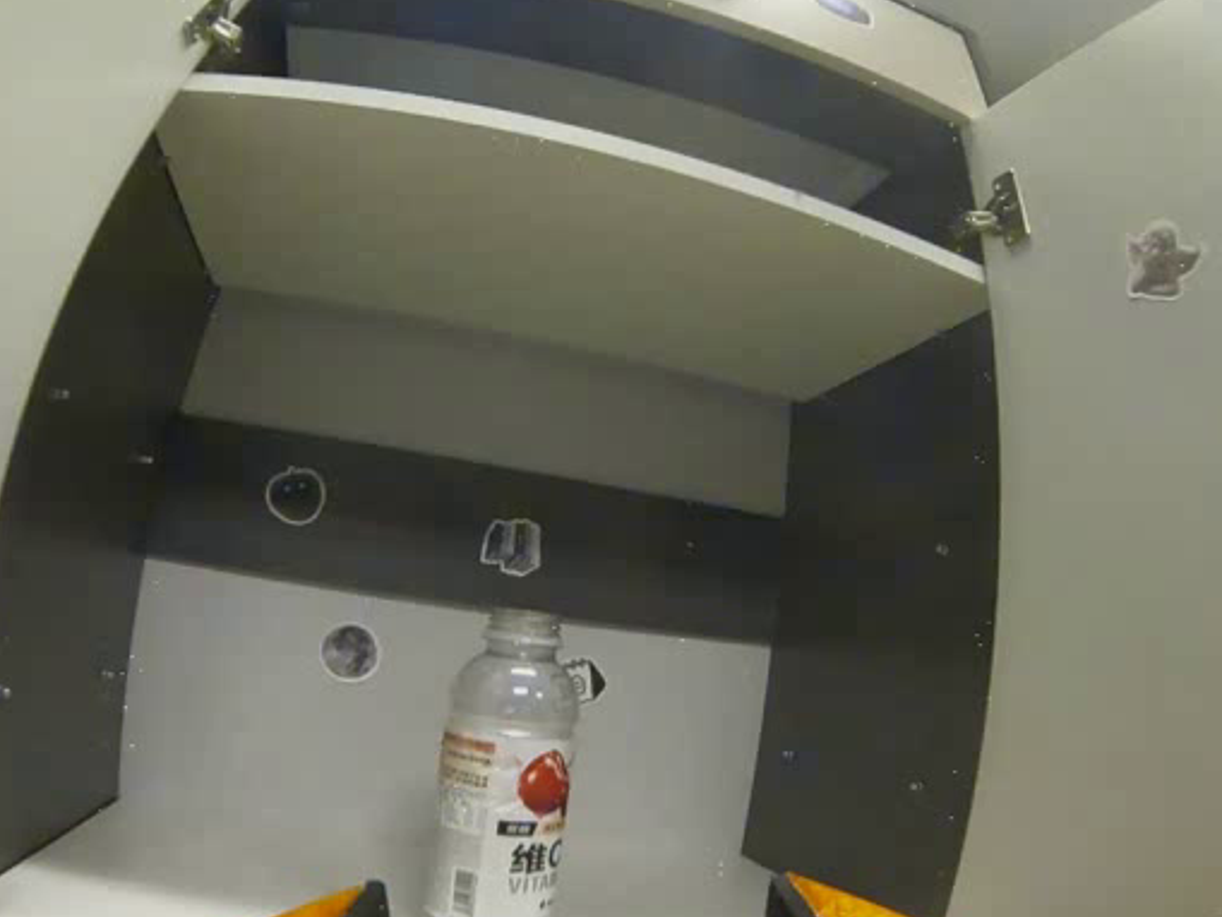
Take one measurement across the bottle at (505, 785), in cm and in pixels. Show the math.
Actual size ~ 6.1 cm
Edges: (437, 777), (571, 793)
Apparent size = sqrt((571 - 437)**2 + (793 - 777)**2) = 135 px
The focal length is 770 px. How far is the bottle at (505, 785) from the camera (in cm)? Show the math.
Distance = focal length * actual size / apparent size = 770 * 6.1 / 135 = 34.8 cm
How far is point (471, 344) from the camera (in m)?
0.560
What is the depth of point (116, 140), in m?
0.232
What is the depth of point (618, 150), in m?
0.332
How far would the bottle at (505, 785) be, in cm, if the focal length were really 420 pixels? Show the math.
Distance = focal length * actual size / apparent size = 420 * 6.1 / 135 = 19.0 cm
